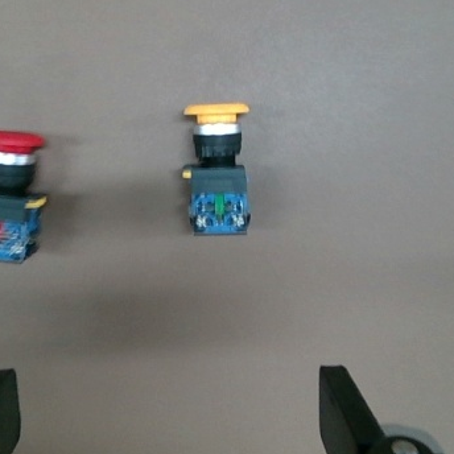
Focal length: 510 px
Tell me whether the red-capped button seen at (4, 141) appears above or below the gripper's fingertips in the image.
The red-capped button seen at (4, 141) appears above the gripper's fingertips in the image.
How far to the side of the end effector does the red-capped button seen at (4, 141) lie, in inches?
Roughly 4.2 in to the left for the red-capped button seen at (4, 141).
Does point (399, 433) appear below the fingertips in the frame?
Yes.
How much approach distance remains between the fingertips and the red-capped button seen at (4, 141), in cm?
15.3 cm along the approach axis.
